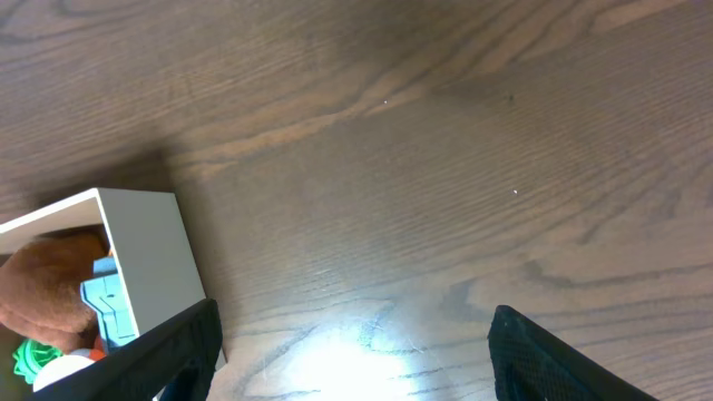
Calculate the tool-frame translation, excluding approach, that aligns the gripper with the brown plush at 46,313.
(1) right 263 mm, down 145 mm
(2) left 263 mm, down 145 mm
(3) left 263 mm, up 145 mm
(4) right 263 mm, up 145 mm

2

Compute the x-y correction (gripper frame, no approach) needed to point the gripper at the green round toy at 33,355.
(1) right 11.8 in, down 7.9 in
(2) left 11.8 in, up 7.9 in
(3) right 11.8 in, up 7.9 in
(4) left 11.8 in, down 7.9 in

4

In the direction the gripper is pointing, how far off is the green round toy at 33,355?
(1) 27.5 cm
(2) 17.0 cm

2

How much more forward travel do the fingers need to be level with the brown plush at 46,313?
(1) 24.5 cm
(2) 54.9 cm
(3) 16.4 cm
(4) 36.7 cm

3

